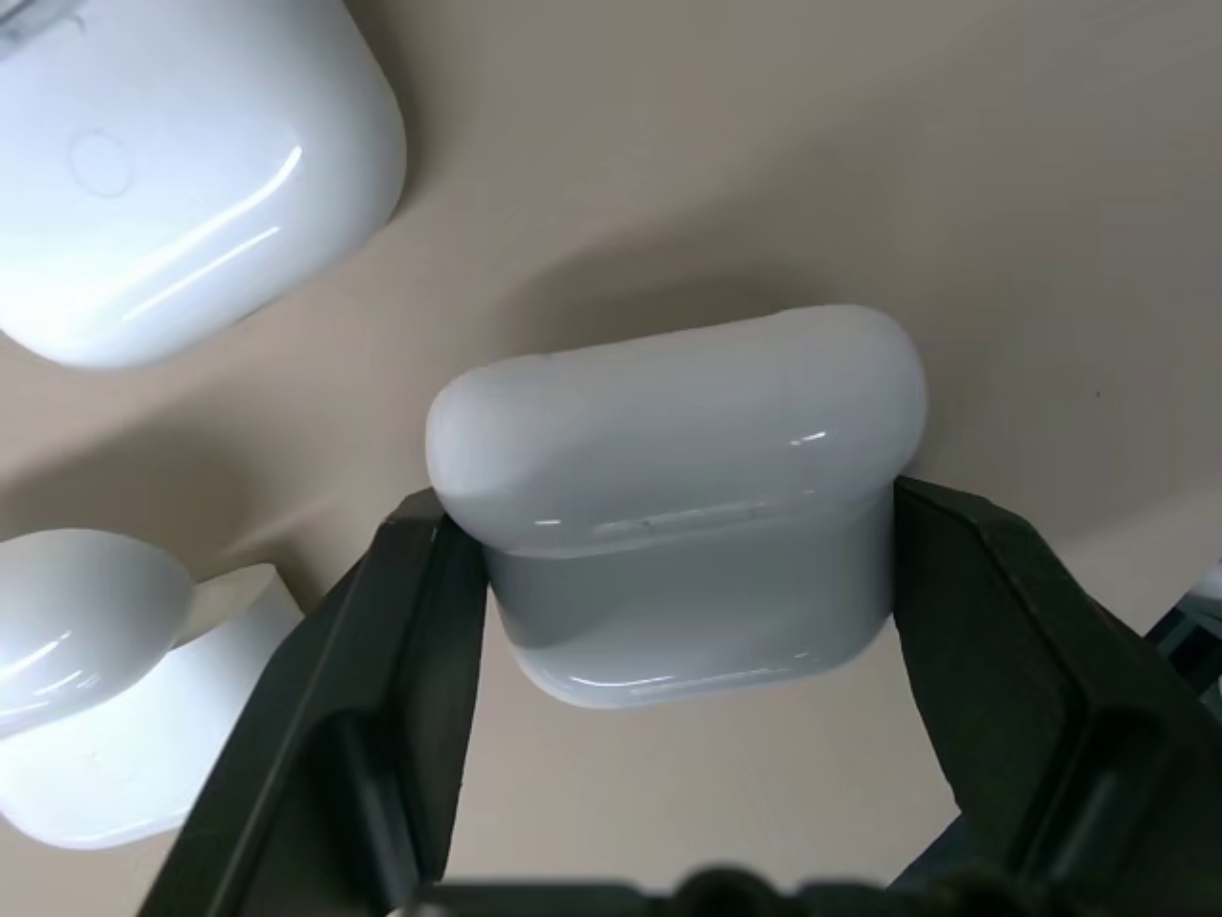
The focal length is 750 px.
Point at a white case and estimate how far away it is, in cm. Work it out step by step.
Pixel: (680, 509)
Endpoints: (482, 548), (897, 477)
Span in pixels = sqrt((897 - 482)^2 + (548 - 477)^2) = 421 px
True span ≈ 4.7 cm
Depth = focal length * true span / span in pixels = 750 * 4.7 / 421 = 8.4 cm
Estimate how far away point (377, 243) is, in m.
0.087
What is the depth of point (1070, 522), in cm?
9.4
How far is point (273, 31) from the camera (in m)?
0.068
